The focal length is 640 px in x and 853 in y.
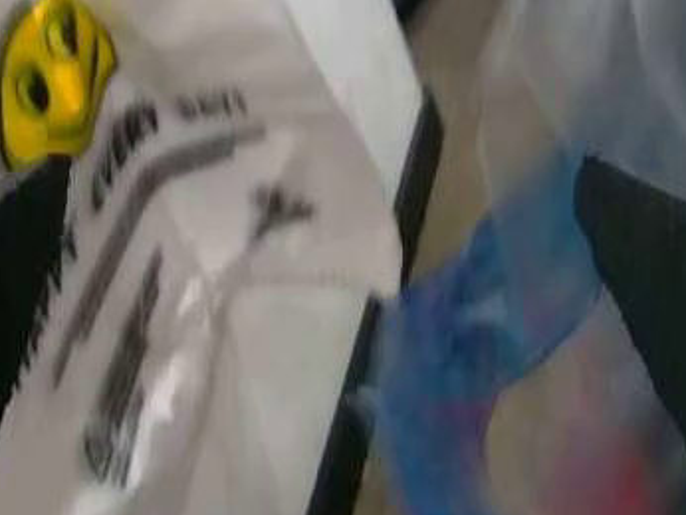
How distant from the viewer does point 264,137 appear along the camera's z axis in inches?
13.35

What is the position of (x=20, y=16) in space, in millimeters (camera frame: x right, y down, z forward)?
(-161, -90, 299)

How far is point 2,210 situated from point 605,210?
4.07 inches

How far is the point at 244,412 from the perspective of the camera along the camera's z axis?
45.4cm

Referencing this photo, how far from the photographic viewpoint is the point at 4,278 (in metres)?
0.09

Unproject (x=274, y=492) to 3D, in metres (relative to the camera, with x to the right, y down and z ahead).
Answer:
(-0.050, 0.127, 0.477)

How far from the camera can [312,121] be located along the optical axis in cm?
32.0

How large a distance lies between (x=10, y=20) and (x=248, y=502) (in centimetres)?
28.3

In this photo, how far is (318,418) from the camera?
1.757 ft

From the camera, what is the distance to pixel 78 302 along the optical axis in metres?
0.33

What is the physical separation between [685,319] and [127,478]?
1.004 ft

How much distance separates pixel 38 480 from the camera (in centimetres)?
29.9

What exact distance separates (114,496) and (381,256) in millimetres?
173

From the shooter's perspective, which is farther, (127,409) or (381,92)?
(381,92)

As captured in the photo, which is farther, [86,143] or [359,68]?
[359,68]

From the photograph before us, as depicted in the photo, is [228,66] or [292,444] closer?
[228,66]

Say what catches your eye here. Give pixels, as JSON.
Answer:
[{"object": "blue handle strip", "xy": [488, 373]}]

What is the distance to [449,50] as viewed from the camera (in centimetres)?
96.8
